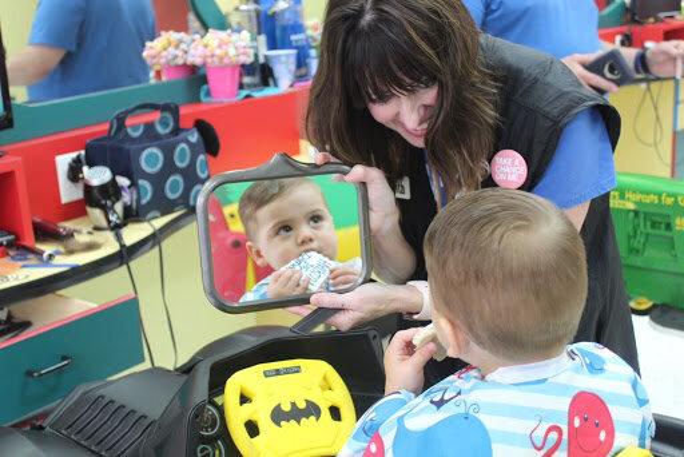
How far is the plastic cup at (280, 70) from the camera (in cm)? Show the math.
Opposite edges: (281, 49), (281, 91)
Physical size ≈ 14.2 cm
Apparent size = 91 − 49 = 42 px
Focal length ≈ 900 px
Depth = focal length × physical size ÷ apparent size = 900 × 14.2 ÷ 42 = 304.3 cm
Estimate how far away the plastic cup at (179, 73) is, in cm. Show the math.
Opposite edges: (160, 73), (195, 69)
Physical size ≈ 11.5 cm
Apparent size = √((195 − 160)² + (73 − 69)²) = 35 px
Depth = focal length × physical size ÷ apparent size = 900 × 11.5 ÷ 35 = 295.7 cm
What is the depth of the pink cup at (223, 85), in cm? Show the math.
Opposite edges: (223, 65), (223, 101)
Physical size ≈ 11.7 cm
Apparent size = 101 − 65 = 36 px
Depth = focal length × physical size ÷ apparent size = 900 × 11.7 ÷ 36 = 292.5 cm
